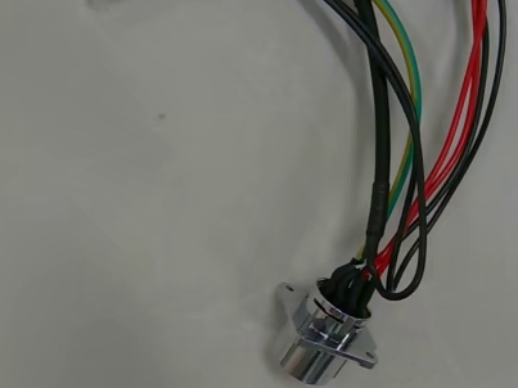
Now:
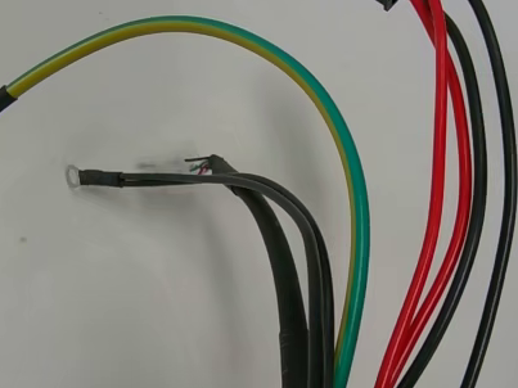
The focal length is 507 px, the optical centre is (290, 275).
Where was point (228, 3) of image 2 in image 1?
out of view
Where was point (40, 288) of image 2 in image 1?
[192, 164]
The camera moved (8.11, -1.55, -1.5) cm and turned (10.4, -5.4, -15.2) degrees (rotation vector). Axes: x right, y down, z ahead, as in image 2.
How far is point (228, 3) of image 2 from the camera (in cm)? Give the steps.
In image 1: out of view, so can't triangulate
Estimated depth ~ 18.1 cm
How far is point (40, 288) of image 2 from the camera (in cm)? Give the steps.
In image 1: (192, 164)
Lens distortion: small
With the camera's turn undone = (192, 164) rotated by (-10.4, 5.4, 15.2) degrees = (262, 243)
Shift in x = 262 - 40 = 222 px
Pixels from centre = 262 - 290 = -28 px
Depth = (focal length * move right - pixels from centre * move ahead) / shift = (507 * 8.11 - (-28) * (-1.5)) / 222 = (4111.77 - 42) / 222 = 4069.77 / 222 = 18.3 cm
